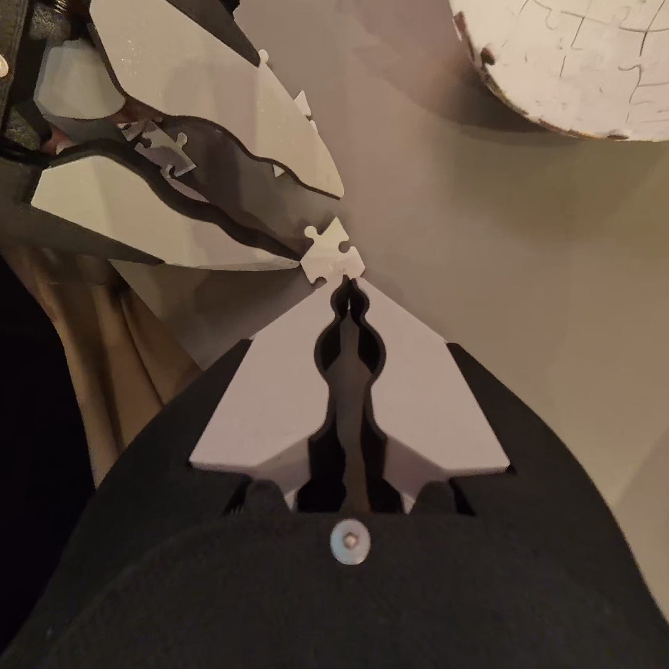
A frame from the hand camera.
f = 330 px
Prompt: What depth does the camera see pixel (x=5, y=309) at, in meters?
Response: Somewhere near 0.184 m.

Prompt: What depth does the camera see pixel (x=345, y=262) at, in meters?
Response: Somewhere near 0.154 m.

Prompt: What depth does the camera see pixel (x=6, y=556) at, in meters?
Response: Somewhere near 0.152 m.

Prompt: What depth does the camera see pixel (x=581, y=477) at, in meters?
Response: Somewhere near 0.062 m.

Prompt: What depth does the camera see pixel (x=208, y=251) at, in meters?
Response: Somewhere near 0.132 m.

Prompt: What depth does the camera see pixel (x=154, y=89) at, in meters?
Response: Somewhere near 0.095 m.

